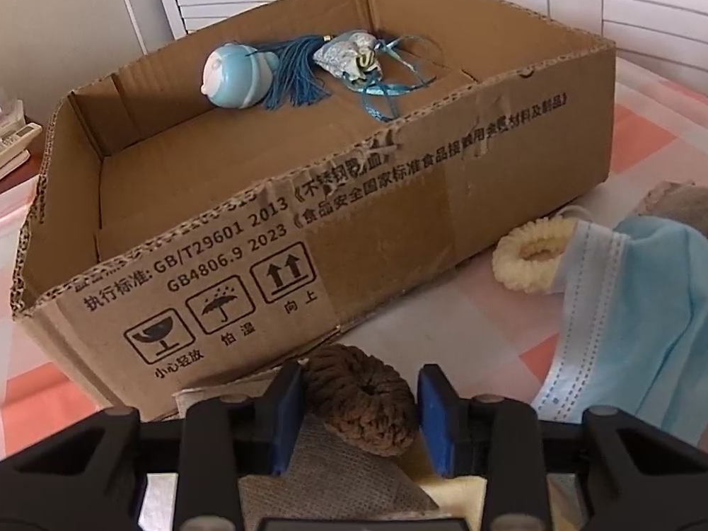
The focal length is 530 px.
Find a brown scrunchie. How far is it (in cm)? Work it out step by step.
Position in the image: (358, 395)
Endpoints: (306, 362), (414, 435)
Size in pixels = sqrt((414 - 306)^2 + (435 - 362)^2) = 130 px
Real size ≈ 3.3 cm
Depth = focal length * real size / size in pixels = 530 * 3.3 / 130 = 13.5 cm
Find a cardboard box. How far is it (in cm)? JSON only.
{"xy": [193, 242], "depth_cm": 14.8}
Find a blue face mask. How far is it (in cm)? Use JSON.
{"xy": [653, 300], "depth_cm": 12.0}
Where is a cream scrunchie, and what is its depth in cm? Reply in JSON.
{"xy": [527, 258], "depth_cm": 20.8}
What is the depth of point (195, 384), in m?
0.179
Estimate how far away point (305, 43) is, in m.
0.365
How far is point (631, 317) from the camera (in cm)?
12.3
